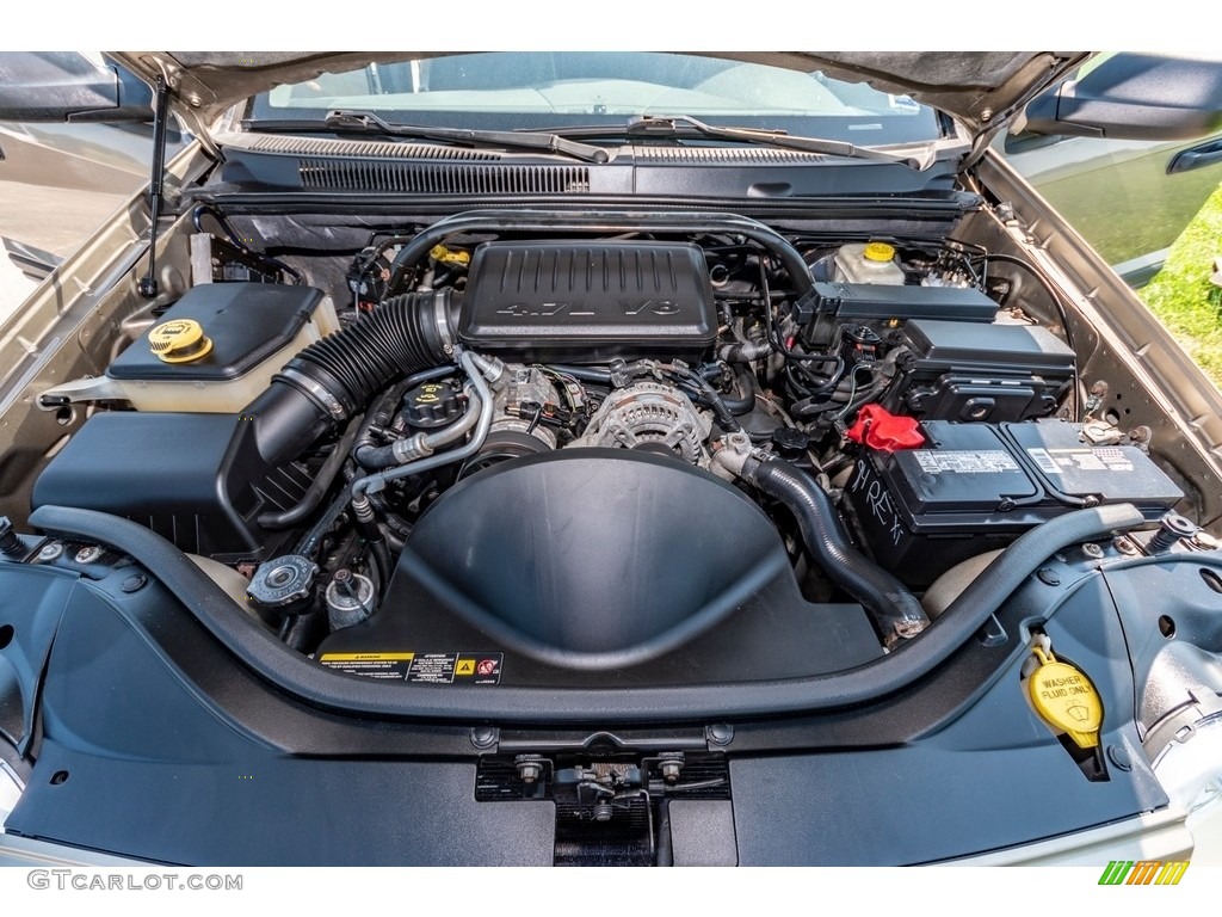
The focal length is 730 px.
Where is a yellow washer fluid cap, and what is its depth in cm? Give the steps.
Position in the image: (1066, 700)
Opposite edges: (1031, 651), (1098, 746)
Size in pixels = √((1098 - 1031)² + (746 - 651)²) = 116 px
Real size ≈ 9.0 cm
Depth = focal length × real size / size in pixels = 730 × 9.0 / 116 = 56.6 cm
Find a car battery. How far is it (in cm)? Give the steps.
Position in the image: (988, 490)
Opposite edges: (847, 511), (1155, 465)
Size in pixels = √((1155 - 847)² + (511 - 465)²) = 311 px
Real size ≈ 31.6 cm
Depth = focal length × real size / size in pixels = 730 × 31.6 / 311 = 74.2 cm
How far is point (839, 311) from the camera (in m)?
0.910
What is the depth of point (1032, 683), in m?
0.575
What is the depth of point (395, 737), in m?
0.563
